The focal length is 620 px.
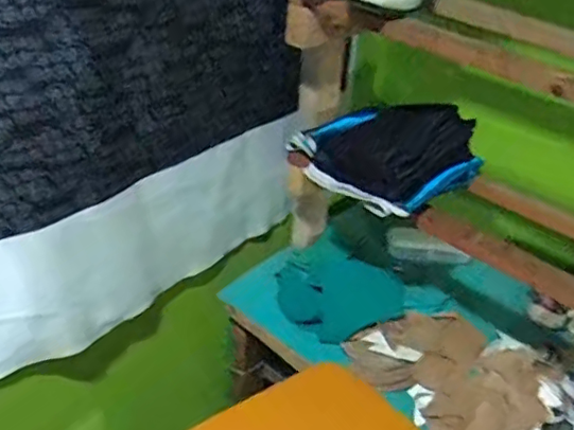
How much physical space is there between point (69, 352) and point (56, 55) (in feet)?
1.524

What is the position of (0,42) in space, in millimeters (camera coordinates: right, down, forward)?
(-304, -183, 653)

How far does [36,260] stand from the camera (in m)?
0.831

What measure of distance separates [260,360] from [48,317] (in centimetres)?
43.3

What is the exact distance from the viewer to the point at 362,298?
1.053m

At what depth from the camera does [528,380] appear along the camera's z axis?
2.953 ft

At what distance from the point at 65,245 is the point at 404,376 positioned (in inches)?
20.95

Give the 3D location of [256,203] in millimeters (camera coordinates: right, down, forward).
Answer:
(-56, -20, 1123)

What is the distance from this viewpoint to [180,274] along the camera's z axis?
3.373 ft

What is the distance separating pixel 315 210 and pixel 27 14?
644mm

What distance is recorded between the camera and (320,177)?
0.896 metres

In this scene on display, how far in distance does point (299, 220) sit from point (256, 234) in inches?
3.45

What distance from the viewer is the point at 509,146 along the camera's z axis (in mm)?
1133

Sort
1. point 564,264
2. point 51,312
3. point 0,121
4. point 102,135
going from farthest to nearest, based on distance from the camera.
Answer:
point 564,264 > point 51,312 > point 102,135 > point 0,121

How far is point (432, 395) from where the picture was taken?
0.912 meters

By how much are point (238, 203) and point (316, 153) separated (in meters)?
0.239

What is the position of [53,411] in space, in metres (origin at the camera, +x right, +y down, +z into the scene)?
(-0.401, 0.338, 1.056)

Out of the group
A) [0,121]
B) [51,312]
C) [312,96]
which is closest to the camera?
[0,121]

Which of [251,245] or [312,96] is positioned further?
[251,245]

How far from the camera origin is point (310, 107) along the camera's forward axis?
102.4cm

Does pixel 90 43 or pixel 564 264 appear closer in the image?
pixel 90 43

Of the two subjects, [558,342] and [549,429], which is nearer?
[549,429]

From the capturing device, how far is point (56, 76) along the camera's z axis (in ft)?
2.345
